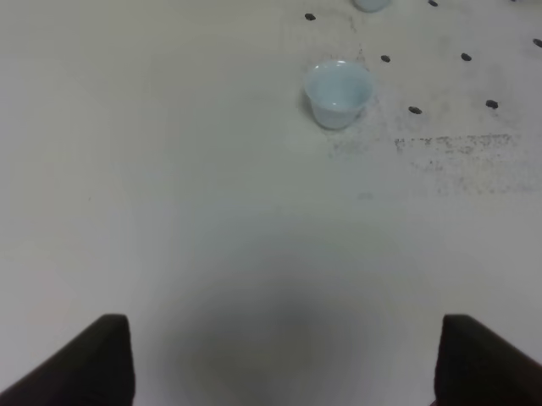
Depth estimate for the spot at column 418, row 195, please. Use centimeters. Depth: 41.2 cm.
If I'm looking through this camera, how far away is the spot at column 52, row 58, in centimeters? That's 48.9 cm.
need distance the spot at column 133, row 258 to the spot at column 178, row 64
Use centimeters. Around 20.5 cm, point to point.
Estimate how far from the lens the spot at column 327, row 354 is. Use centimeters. Close to 34.3 cm.
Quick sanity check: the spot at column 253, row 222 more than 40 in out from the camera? no
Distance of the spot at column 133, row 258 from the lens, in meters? Somewhere near 0.377 m.
